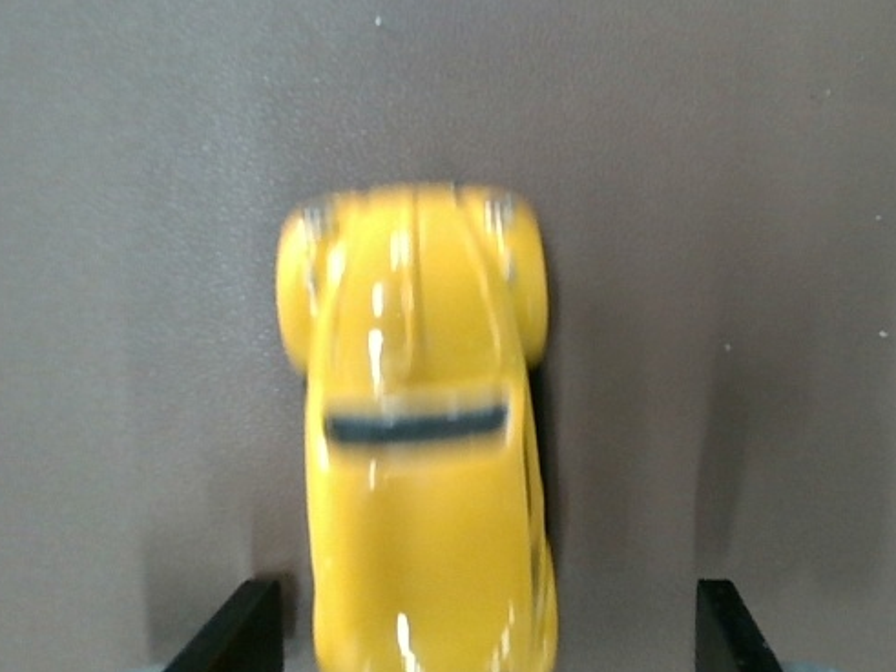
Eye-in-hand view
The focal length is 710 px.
Query: How far do the arm's fingertips sit from the yellow beetle car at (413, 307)? Use inches. Number only.
Result: 3.2
